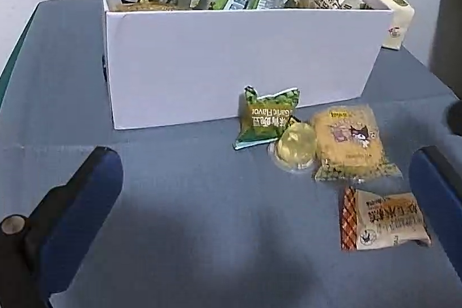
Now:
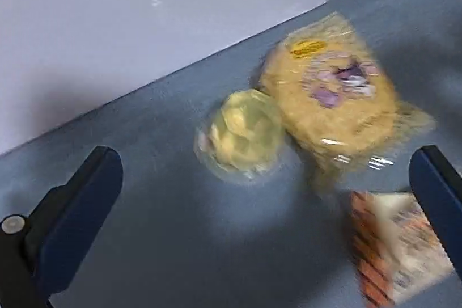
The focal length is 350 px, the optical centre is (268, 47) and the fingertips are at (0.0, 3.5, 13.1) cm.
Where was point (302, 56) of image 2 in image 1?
[336, 116]
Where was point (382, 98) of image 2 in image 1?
[372, 149]
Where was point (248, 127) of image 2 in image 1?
[298, 143]
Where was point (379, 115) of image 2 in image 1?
[366, 155]
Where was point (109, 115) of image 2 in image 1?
[224, 124]
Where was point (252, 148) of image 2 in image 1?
[297, 154]
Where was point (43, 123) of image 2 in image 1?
[184, 118]
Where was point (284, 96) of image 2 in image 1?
[319, 130]
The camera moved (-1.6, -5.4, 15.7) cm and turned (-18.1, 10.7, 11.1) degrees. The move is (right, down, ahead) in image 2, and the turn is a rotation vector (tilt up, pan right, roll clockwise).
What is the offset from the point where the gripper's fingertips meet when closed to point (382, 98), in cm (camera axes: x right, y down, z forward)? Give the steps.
Same point in image 1: (372, 149)
Lens distortion: small
Without the rotation = (372, 149) rotated by (18.1, -10.7, -11.1) degrees = (308, 20)
Shift in y = 20 - 98 = -78 px
Pixels from centre = 20 - 47 = -27 px
Depth = (focal length * move down - pixels from centre * move ahead) / shift = (350 * (-5.4) - (-27) * 15.7) / (-78) = (-1890 - (-423.9)) / (-78) = -1466.1 / (-78) = 18.8 cm
Right of the camera ~ 6.4 cm
Down from the camera ~ 2.9 cm
Offset = (right, down, depth) - fingertips = (6.4, 2.9, 18.8) - (0.0, 3.5, 13.1) = (6.4, -0.6, 5.7) cm
Between the fingers? no
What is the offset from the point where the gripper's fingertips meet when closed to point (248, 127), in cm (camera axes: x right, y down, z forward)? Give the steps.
Same point in image 1: (298, 143)
Lens distortion: small
Without the rotation = (298, 143) rotated by (18.1, -10.7, -11.1) degrees = (239, 29)
Shift in y = 29 - 127 = -98 px
Pixels from centre = 29 - 47 = -18 px
Depth = (focal length * move down - pixels from centre * move ahead) / shift = (350 * (-5.4) - (-18) * 15.7) / (-98) = (-1890 - (-282.6)) / (-98) = -1607.4 / (-98) = 16.4 cm
Right of the camera = (x - centre x) * depth / focal length = (248 - 268) * 16.4 / 350 = -0.9 cm
Down from the camera = (y - centre y) * depth / focal length = (127 - 47) * 16.4 / 350 = 3.7 cm
Offset = (right, down, depth) - fingertips = (-0.9, 3.7, 16.4) - (0.0, 3.5, 13.1) = (-0.9, 0.2, 3.3) cm
Between the fingers? no
